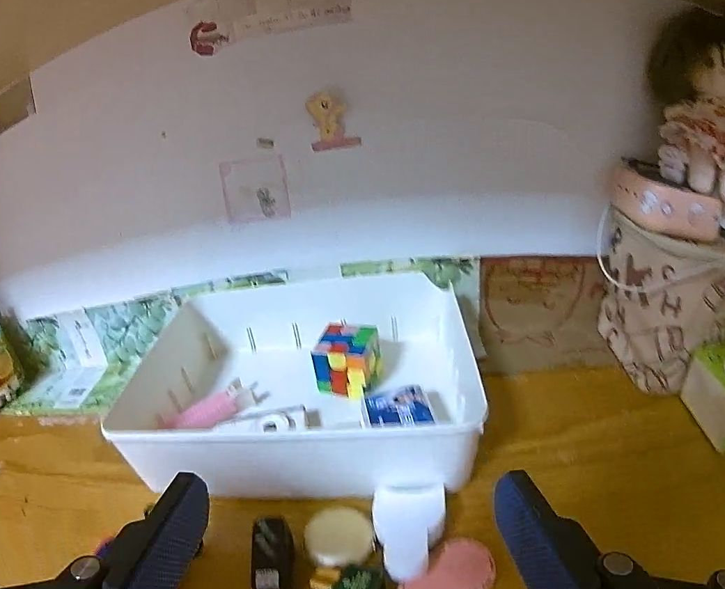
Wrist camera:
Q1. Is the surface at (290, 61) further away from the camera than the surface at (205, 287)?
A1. no

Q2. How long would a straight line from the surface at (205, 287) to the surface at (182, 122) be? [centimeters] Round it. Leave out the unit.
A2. 20

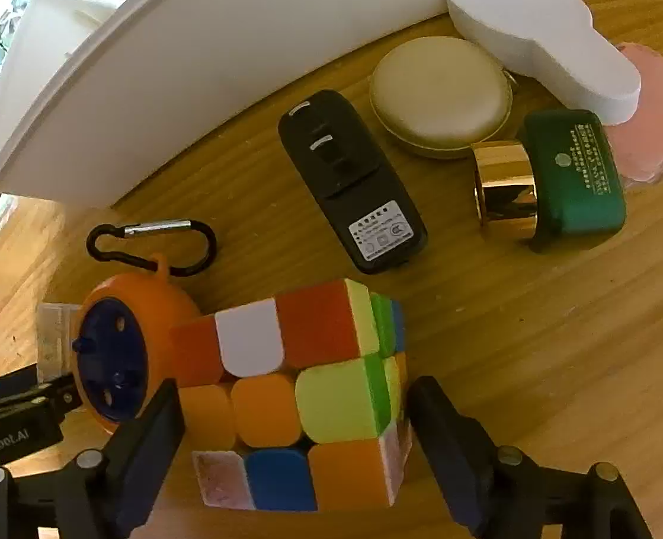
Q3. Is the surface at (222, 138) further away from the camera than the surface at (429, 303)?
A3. yes

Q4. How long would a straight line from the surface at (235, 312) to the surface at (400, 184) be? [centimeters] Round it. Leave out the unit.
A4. 6

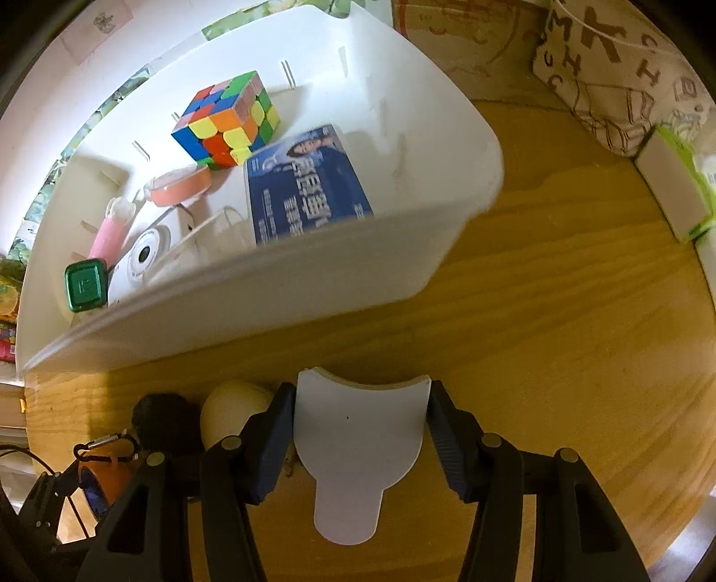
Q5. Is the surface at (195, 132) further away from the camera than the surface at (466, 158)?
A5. yes

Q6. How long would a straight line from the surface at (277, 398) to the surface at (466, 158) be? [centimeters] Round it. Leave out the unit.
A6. 10

